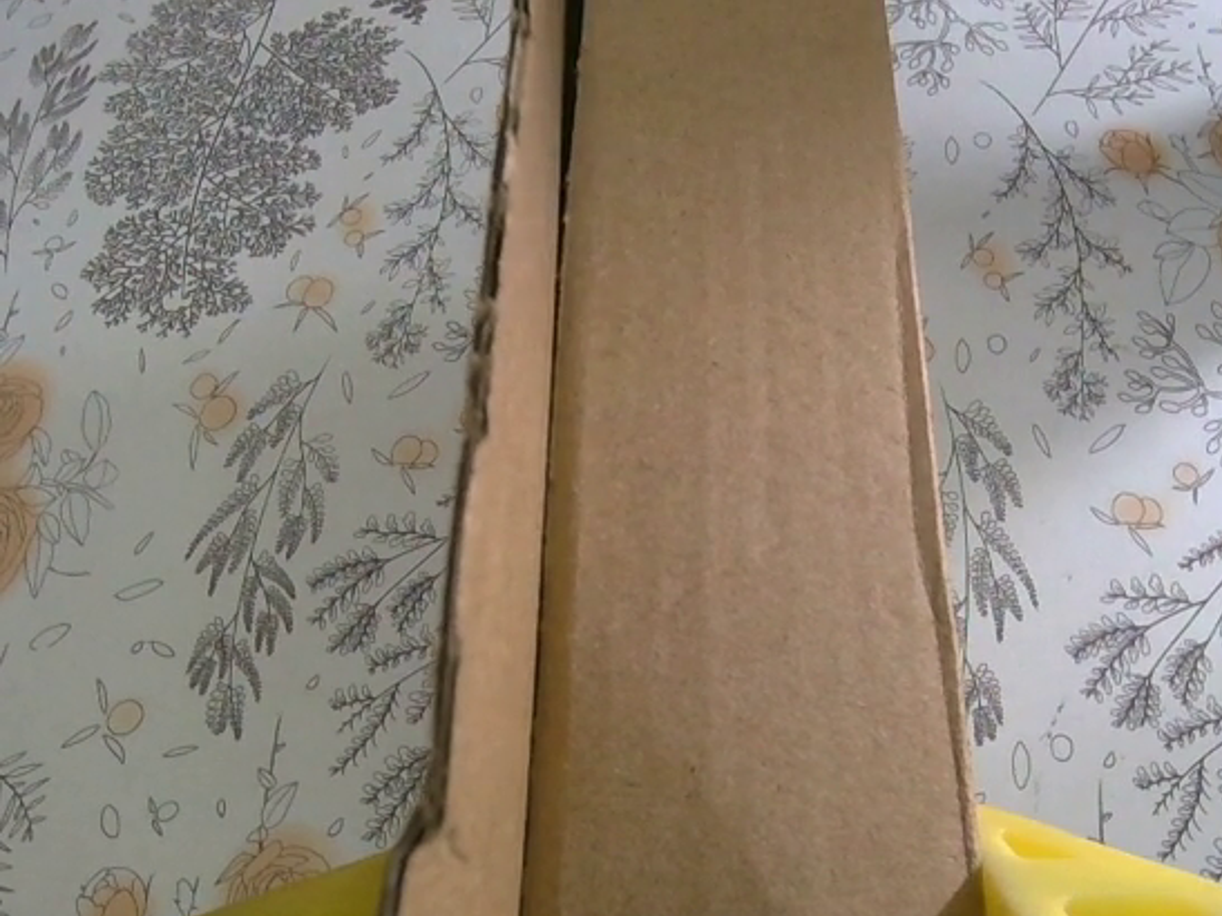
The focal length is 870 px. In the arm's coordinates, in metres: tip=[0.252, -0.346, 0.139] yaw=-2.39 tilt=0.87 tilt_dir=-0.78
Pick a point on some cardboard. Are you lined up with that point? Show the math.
Cardboard: at (742, 879)
Spot straight below the gripper: (739, 853)
Error right in the picture ≈ 0.002 m
Error up in the picture ≈ -0.003 m
Picture right, in the arm's axes = (cos(yaw), sin(yaw)) = (cos(-2.39), sin(-2.39)) = (-0.731, -0.683)
Picture up, in the arm's axes = (-sin(yaw), cos(yaw)) = (0.683, -0.731)
Move = error right × picture right + error up × picture up = 0.002 × (-0.731, -0.683) + (-0.003) × (0.683, -0.731) = (-0.004, 0.001) m
Goal = tip + move = (0.252, -0.346) + (-0.004, 0.001) = (0.248, -0.345) m
Length of the move = √((-0.004)² + 0.001²) = 0.004 m
Lined up (within 0.02 m)? 0.004 < 0.02, so yes
